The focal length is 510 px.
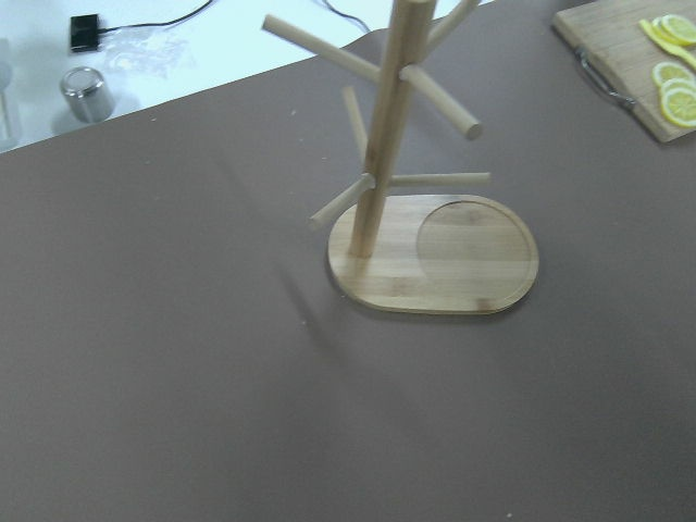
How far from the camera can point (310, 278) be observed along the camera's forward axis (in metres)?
0.50

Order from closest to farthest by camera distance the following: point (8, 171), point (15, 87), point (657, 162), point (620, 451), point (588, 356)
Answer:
point (620, 451), point (588, 356), point (8, 171), point (657, 162), point (15, 87)

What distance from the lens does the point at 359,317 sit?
0.49 m

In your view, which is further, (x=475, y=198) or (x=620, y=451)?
(x=475, y=198)

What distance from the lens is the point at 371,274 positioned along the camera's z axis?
0.50m

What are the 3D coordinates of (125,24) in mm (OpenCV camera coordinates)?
(-351, -377, 794)

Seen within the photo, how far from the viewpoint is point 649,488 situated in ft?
1.43

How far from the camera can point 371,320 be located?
0.49 meters

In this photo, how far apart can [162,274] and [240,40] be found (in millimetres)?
475

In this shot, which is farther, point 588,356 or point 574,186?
point 574,186

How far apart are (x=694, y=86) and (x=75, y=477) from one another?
31.89 inches

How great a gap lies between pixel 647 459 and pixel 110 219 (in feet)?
1.84

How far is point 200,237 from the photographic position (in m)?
0.52

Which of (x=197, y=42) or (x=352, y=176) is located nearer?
(x=352, y=176)

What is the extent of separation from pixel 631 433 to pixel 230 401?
361mm

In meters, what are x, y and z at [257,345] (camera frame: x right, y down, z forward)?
(-0.085, 0.075, 0.468)

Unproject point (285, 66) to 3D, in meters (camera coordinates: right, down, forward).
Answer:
(-0.080, -0.249, 0.639)

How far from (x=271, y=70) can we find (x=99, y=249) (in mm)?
304

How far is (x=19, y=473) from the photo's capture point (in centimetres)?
40.3

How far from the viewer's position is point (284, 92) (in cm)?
61.8

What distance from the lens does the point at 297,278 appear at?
50.3 cm

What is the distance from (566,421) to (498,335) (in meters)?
0.10

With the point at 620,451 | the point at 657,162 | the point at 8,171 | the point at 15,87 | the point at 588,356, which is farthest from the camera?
the point at 15,87
